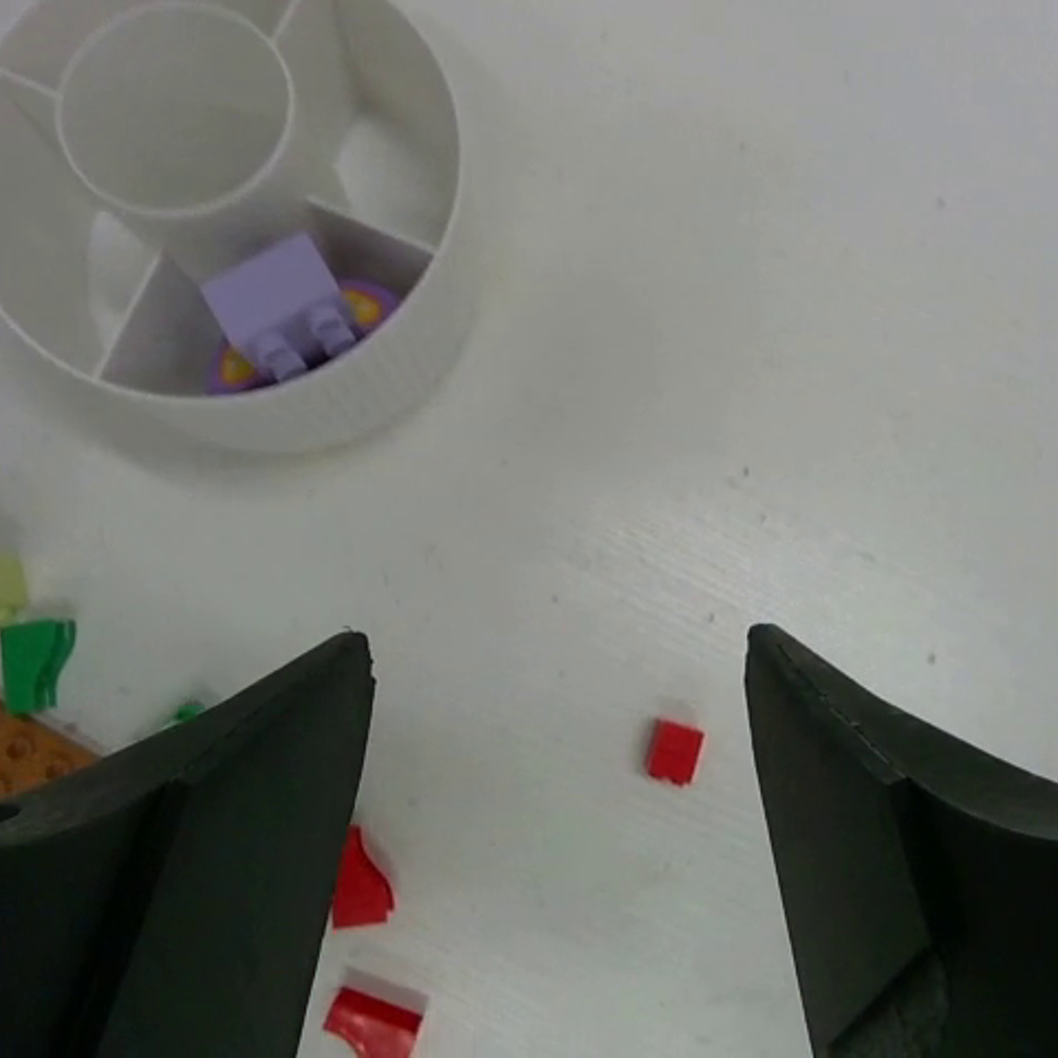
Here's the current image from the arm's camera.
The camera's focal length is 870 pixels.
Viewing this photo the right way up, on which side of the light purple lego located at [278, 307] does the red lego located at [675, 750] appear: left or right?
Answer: right
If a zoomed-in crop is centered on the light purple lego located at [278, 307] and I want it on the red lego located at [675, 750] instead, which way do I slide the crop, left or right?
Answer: right
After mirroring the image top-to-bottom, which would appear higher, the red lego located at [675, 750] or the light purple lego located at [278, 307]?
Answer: the red lego
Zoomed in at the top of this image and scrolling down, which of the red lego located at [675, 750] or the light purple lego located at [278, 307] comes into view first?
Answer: the light purple lego
